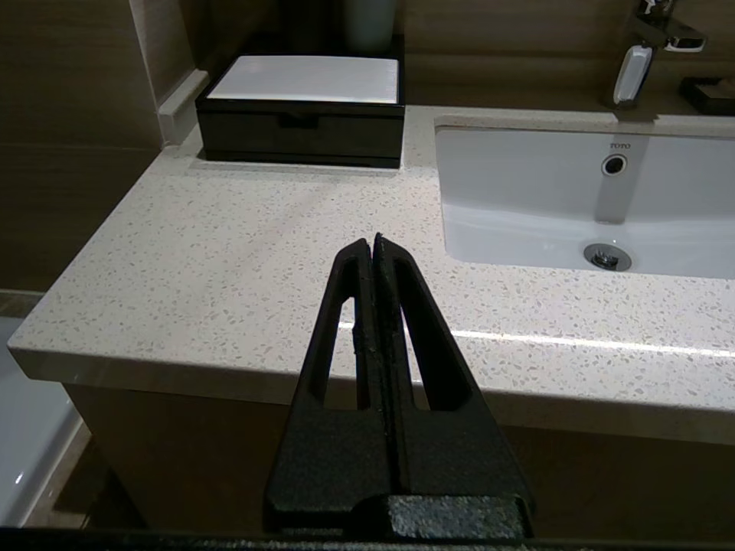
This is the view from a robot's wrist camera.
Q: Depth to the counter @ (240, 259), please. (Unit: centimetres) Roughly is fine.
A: 42 centimeters
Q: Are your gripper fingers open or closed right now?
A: Closed
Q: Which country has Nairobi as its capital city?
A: Kenya
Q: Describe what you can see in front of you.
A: A bathroom scene with a speckled pale countertop, a white sink with a metal faucet, and a dark box with a pale top, with black gripper fingers in the foreground.
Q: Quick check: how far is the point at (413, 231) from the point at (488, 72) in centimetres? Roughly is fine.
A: 38 centimeters
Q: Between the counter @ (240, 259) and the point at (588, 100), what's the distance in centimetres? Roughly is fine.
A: 54 centimeters
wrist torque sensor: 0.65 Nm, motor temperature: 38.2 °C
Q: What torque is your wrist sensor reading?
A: 0.65 Nm
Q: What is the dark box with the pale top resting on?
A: The dark box is resting on the speckled countertop.
